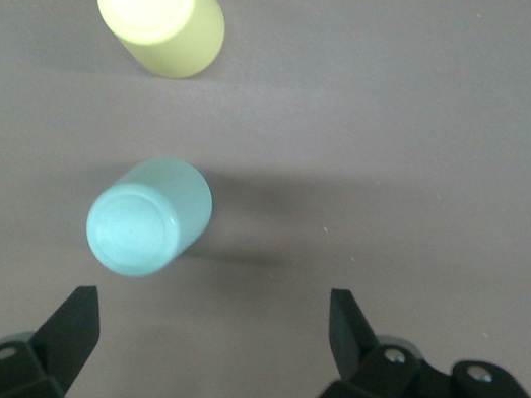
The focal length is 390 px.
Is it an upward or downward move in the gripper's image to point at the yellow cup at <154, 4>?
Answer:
up
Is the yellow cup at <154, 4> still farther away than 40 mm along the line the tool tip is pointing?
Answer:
yes
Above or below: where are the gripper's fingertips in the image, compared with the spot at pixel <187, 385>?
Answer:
above
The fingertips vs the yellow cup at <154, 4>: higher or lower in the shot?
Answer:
lower
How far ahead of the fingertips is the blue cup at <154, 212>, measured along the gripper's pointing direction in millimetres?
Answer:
68 mm
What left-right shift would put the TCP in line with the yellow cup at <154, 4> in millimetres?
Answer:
39 mm to the left
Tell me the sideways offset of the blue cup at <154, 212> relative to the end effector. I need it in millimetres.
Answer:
41 mm to the left
